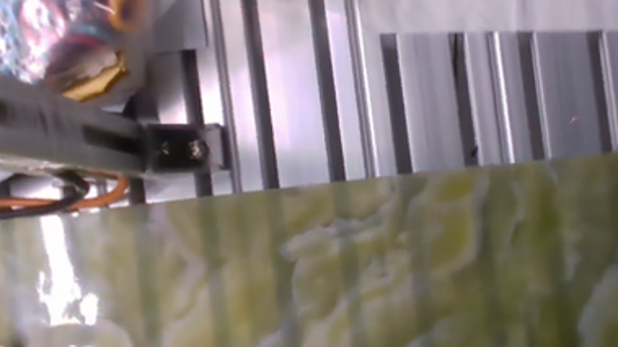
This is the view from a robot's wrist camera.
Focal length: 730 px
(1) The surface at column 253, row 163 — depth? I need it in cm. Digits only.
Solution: 44.4
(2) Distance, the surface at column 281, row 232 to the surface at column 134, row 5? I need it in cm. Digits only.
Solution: 14.7
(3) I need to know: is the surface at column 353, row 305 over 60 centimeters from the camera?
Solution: no
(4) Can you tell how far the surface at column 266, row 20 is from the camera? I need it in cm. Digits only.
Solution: 45.0
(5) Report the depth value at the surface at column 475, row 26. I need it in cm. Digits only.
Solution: 43.2
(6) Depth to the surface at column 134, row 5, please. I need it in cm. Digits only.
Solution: 41.4
